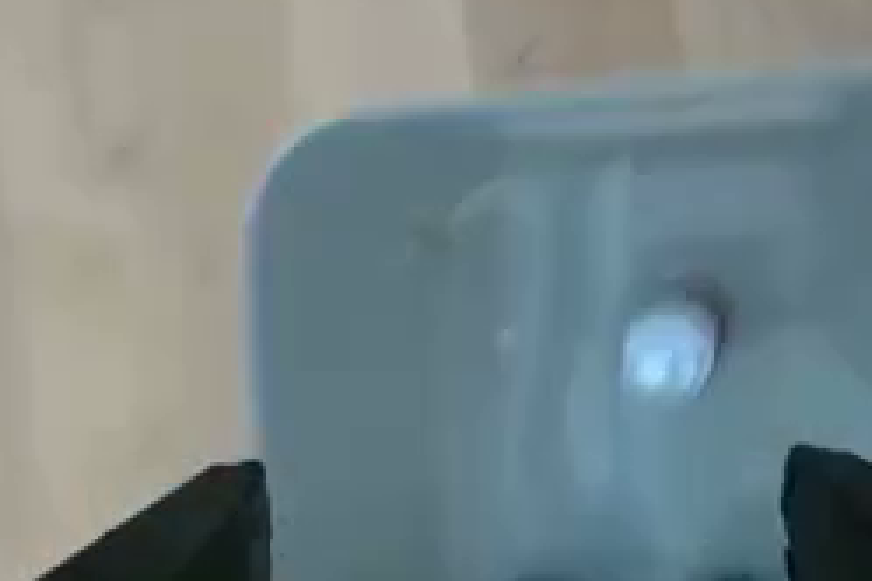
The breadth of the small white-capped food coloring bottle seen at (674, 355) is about 2.1 cm.
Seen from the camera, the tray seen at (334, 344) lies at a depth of 22.6 cm.
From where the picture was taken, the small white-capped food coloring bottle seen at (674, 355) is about 24.0 cm away.
